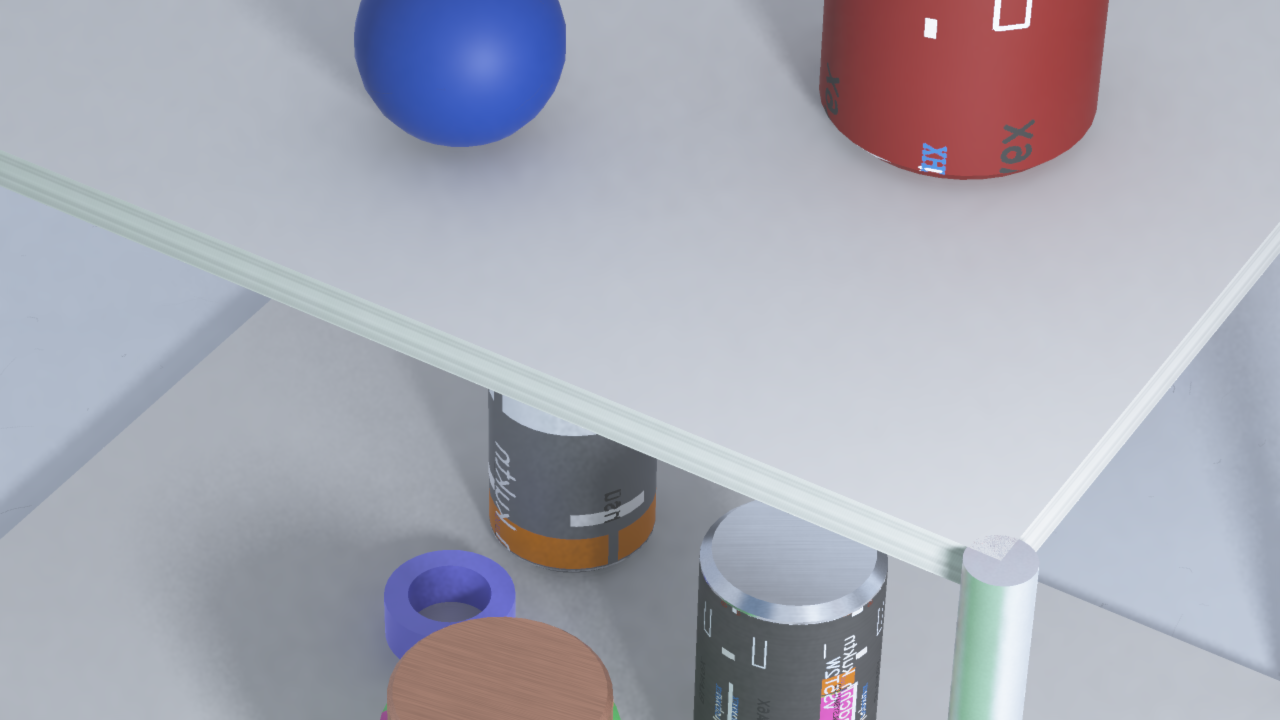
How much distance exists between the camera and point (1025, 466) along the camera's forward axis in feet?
3.73

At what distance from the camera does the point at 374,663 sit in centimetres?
151.0

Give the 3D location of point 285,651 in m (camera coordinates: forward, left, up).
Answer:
(1.514, 0.136, -0.112)

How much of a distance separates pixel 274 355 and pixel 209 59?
14.85 inches

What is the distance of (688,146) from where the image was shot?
1.26 meters

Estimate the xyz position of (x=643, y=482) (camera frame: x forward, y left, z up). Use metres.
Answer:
(1.537, -0.001, -0.048)

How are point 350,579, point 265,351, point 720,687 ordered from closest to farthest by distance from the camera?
point 720,687 → point 350,579 → point 265,351

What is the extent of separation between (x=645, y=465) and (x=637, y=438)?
1.222ft

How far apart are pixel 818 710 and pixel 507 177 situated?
255 mm

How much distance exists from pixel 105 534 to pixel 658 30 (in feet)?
1.25

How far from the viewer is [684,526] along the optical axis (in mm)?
1574

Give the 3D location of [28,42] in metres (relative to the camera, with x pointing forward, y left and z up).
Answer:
(1.294, 0.200, 0.104)

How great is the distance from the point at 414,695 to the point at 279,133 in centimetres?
21.1

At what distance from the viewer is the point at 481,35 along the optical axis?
1.21 meters

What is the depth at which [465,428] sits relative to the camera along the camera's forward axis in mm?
1619

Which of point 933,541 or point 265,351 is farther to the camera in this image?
point 265,351

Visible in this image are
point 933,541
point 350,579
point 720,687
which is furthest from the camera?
point 350,579

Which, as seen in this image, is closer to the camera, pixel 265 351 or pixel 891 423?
pixel 891 423

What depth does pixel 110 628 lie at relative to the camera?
4.995ft

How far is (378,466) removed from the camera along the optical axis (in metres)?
1.60

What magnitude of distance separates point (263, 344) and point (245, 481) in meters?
0.09

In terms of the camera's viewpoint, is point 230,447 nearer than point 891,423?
No

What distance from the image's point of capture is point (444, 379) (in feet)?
5.39
